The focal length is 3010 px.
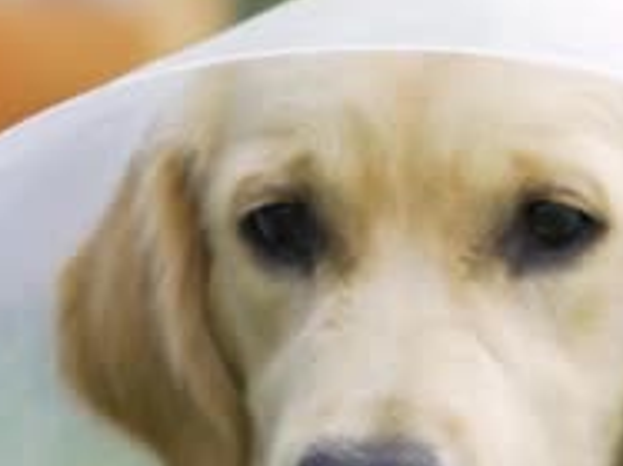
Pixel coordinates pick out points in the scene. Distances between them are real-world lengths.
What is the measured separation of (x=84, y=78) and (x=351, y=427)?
10097 millimetres

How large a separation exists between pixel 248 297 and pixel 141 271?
0.54 ft

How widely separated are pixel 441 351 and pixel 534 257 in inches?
8.1

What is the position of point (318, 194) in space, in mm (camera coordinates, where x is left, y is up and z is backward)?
(-7, 38, -3028)

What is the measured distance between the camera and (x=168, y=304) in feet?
10.8

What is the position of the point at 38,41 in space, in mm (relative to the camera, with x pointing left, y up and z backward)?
(1146, 803, -12632)

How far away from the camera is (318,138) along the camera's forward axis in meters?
3.04

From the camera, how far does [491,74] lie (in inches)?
117

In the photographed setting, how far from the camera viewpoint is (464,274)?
294cm

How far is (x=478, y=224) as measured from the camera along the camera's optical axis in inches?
116

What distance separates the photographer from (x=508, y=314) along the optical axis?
294 centimetres

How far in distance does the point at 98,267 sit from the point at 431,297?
1.88 ft

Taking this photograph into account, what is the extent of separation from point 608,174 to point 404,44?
445mm

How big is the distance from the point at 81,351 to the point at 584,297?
641 mm

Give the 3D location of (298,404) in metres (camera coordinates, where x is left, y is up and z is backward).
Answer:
(0.01, -0.16, -2.86)

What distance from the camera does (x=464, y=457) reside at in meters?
2.79

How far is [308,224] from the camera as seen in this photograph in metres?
3.06

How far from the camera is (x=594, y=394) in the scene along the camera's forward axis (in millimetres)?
3047
